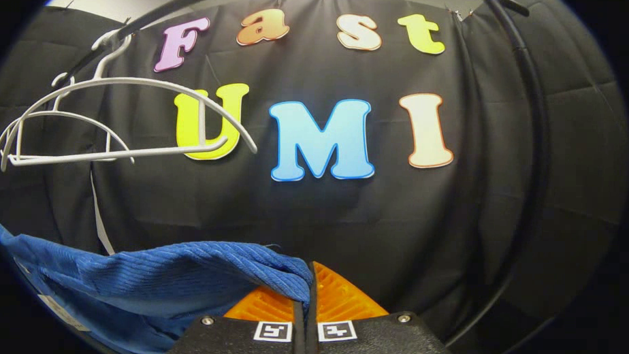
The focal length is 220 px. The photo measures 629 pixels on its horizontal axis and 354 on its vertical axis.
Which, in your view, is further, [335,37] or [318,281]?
[335,37]

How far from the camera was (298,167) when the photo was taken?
709 mm

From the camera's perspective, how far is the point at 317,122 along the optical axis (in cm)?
70.3

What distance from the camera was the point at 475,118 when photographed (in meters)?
0.644

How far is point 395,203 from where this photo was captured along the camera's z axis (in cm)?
69.3

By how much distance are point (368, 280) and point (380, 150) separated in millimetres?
527

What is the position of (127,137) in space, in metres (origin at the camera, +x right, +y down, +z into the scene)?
(-0.805, -0.179, 0.664)

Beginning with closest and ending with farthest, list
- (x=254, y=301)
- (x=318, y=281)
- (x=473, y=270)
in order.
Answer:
(x=254, y=301)
(x=318, y=281)
(x=473, y=270)

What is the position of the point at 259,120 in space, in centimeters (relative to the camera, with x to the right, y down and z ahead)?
(-18.9, -21.6, 70.3)

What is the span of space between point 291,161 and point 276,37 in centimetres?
57.1

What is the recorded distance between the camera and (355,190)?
70.6cm

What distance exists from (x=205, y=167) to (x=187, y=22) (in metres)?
0.860

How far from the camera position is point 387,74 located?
0.686 meters

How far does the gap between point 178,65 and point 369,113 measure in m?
0.843

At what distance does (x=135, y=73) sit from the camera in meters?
0.663

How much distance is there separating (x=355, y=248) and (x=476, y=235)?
473 mm

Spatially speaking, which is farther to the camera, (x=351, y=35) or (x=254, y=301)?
(x=351, y=35)

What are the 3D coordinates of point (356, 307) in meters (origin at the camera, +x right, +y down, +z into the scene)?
(0.021, 0.073, 0.087)

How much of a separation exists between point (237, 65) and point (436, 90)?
2.530 feet

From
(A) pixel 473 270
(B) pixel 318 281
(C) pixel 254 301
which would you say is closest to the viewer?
(C) pixel 254 301

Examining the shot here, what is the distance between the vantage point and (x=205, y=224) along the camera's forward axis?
67.6 cm

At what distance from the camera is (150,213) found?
64.7cm

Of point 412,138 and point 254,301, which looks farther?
point 412,138
